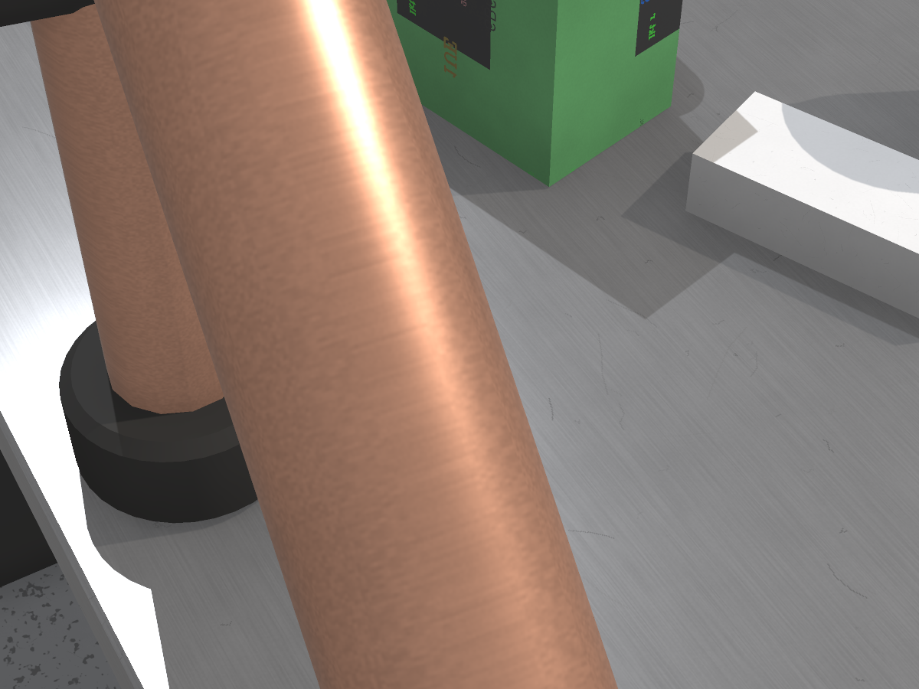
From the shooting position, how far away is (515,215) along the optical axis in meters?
0.585

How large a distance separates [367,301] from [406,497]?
2.6 cm

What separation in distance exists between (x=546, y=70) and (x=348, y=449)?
0.356 meters

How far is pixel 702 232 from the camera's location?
57.9 cm

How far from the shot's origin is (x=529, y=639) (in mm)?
225

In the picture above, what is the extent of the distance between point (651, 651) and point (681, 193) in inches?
7.48

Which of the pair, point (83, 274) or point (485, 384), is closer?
point (485, 384)

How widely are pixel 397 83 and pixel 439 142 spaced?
37.9 cm

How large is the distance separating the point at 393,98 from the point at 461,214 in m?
0.353

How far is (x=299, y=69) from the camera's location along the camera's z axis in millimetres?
226

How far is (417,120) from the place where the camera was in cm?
23.9

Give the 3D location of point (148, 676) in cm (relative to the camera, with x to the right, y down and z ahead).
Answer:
(-8.3, 8.9, 45.7)

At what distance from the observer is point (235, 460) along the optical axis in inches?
18.77

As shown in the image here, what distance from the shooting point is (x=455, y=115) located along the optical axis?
0.614 meters

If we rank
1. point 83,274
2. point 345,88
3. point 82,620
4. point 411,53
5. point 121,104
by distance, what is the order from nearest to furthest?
point 345,88, point 121,104, point 83,274, point 411,53, point 82,620

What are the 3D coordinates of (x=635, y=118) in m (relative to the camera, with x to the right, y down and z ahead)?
(0.063, -0.081, 0.612)

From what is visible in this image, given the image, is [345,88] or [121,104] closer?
[345,88]

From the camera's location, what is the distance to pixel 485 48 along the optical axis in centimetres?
58.0

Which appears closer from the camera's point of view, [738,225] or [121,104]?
[121,104]

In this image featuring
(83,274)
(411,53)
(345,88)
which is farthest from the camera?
(411,53)

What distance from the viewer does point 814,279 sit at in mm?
563

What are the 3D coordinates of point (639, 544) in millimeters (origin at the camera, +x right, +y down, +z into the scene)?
(51, 57, 488)

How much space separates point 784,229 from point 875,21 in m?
0.143
